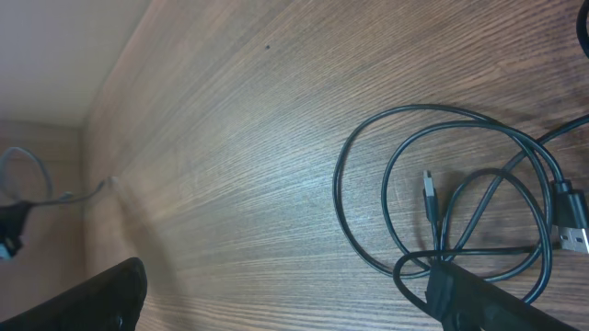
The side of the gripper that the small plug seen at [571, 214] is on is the right.
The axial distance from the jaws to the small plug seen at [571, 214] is 44 mm.
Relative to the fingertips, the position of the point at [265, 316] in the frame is lower.
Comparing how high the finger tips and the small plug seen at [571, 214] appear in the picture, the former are lower.
